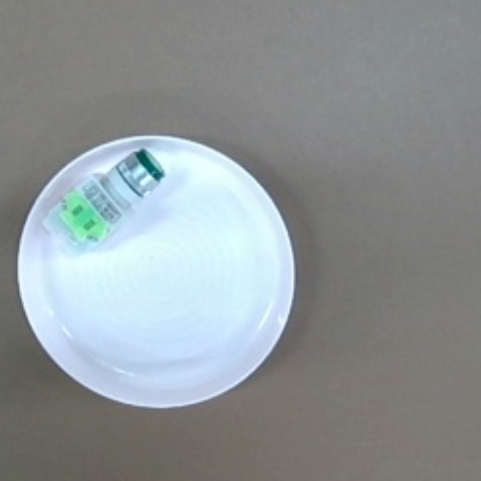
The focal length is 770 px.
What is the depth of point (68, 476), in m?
0.552
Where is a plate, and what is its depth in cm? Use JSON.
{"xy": [166, 314], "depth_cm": 52.6}
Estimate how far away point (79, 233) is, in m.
0.489
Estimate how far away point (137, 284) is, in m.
0.523
